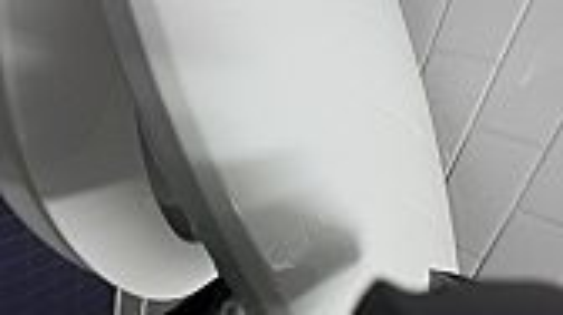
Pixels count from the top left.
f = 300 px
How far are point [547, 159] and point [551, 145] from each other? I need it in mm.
15 mm
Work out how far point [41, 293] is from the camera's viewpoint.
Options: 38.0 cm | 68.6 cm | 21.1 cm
68.6 cm
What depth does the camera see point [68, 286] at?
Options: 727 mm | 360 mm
727 mm
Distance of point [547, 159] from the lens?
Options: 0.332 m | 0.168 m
0.332 m
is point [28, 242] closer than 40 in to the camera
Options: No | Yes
Yes
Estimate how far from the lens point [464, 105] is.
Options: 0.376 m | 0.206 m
0.376 m
